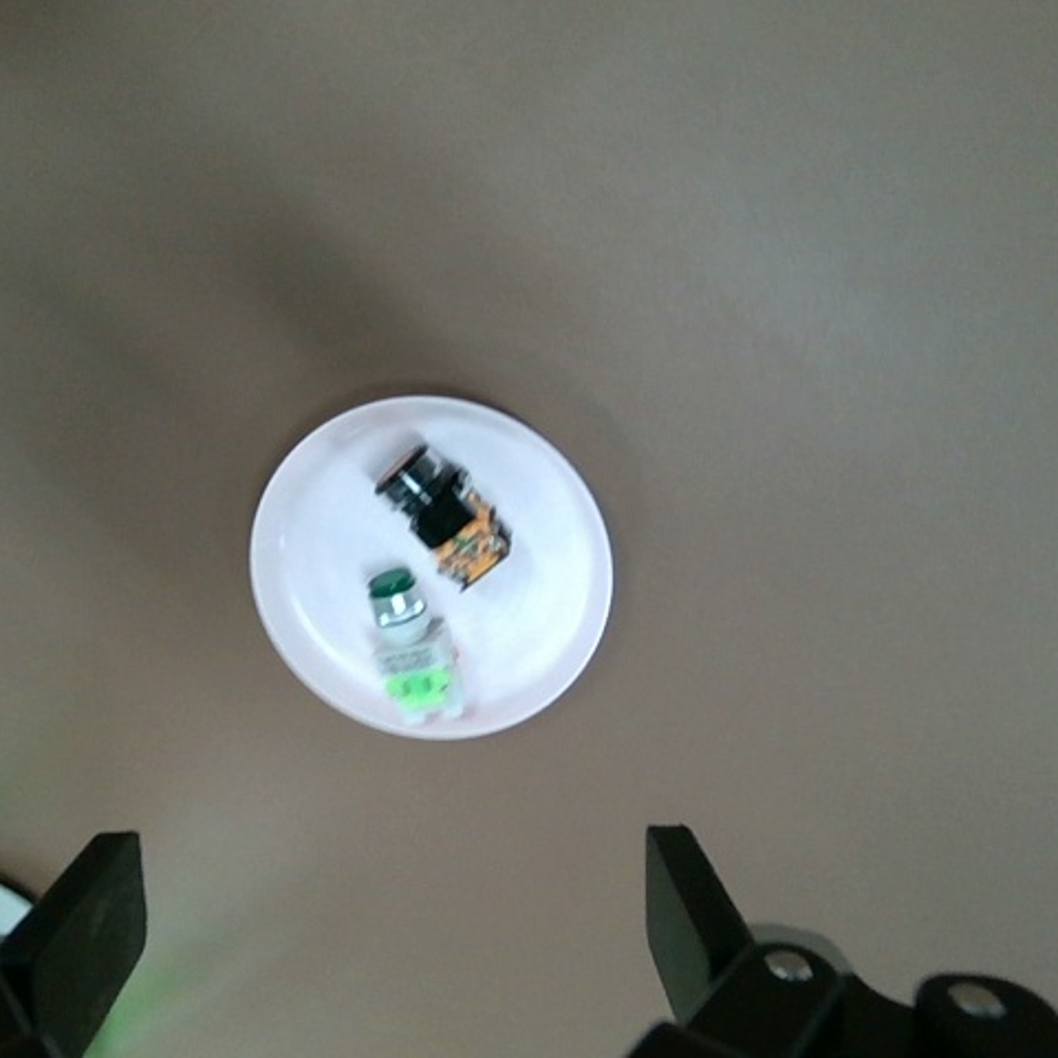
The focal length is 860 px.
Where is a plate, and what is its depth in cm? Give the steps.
Location: (525, 627)
Endpoints: (252, 568), (611, 568)
Apparent size = 611 − 252 = 359 px
Actual size ≈ 18.1 cm
Distance = focal length × actual size / apparent size = 860 × 18.1 / 359 = 43.4 cm
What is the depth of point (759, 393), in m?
0.390
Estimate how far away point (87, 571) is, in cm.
47.2
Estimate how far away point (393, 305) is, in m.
0.401
